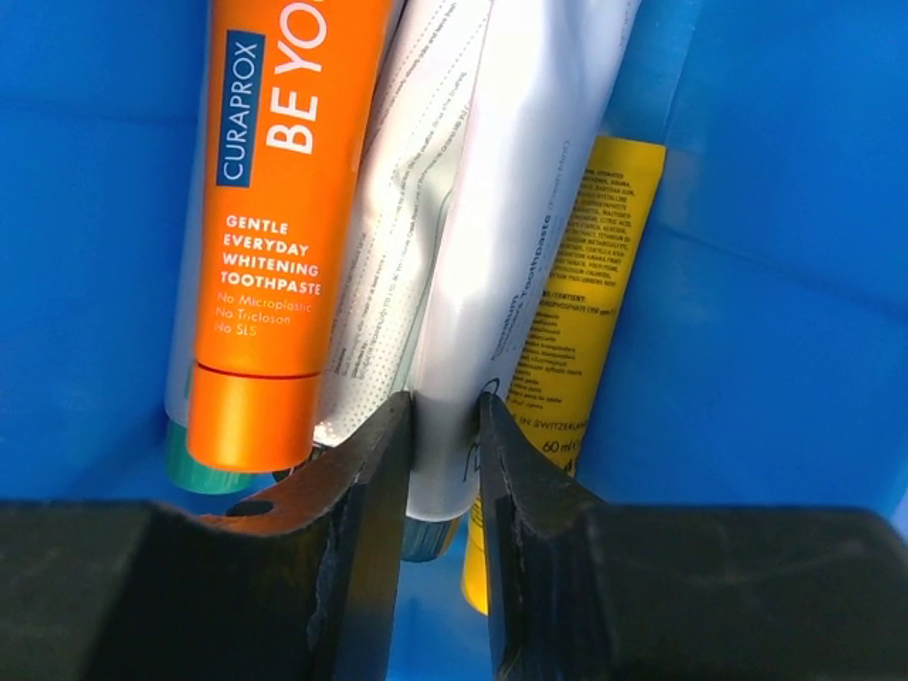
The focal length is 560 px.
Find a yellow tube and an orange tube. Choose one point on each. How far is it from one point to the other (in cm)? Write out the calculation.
Yellow tube: pixel (562, 361), depth ≈ 15.6 cm
Orange tube: pixel (294, 64), depth ≈ 11.4 cm
Difference across the image ≈ 8.9 cm
Depth difference = 15.6 - 11.4 = 4.2 cm
Total distance = √(difference across the image² + depth difference²) = √(8.9² + 4.2²) = 9.8 cm
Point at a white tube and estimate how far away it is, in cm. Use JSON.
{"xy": [554, 53], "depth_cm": 10.8}
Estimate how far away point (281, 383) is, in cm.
12.1
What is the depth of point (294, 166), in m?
0.12
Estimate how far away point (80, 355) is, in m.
0.11
